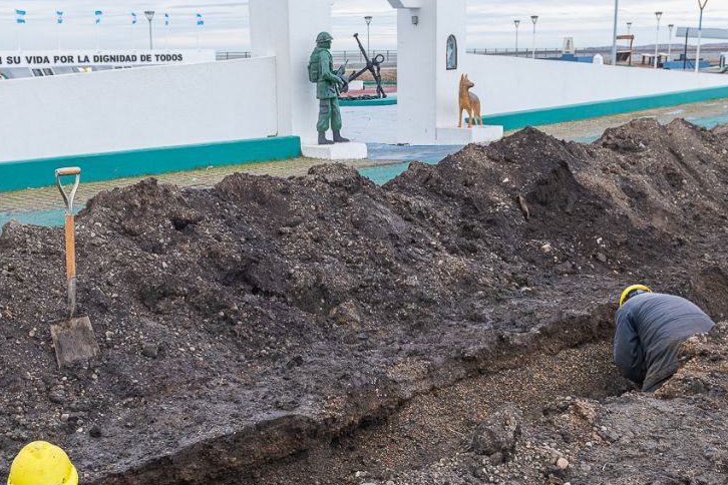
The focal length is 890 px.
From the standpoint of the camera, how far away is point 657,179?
35.9 feet

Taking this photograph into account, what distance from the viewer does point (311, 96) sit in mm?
15988

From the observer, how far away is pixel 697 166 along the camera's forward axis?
453 inches

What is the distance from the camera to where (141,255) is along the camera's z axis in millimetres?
6994

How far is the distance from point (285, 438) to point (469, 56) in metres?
15.4

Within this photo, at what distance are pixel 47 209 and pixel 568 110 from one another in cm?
1441

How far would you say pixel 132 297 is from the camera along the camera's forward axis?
21.7 ft

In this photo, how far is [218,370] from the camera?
245 inches

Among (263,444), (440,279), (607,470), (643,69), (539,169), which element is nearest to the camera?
(607,470)

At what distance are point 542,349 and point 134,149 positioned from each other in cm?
887

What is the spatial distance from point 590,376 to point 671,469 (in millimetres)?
2556

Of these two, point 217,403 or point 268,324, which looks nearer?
point 217,403

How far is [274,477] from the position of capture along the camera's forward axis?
5.55 m

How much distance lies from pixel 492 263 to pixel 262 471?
3.78 m

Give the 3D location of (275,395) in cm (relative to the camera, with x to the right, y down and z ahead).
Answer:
(-60, 103, 591)

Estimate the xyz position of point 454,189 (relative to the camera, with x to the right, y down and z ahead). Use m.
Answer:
(0.96, -0.56, 9.51)

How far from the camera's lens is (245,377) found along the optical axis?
619 cm

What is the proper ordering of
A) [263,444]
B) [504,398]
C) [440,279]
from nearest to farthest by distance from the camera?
[263,444]
[504,398]
[440,279]

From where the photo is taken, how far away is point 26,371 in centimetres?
566

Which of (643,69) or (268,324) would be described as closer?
(268,324)

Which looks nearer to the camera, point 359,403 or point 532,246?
point 359,403

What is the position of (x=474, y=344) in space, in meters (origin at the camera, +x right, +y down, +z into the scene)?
(0.85, 0.79, 6.88)

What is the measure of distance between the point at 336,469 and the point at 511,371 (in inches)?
73.6
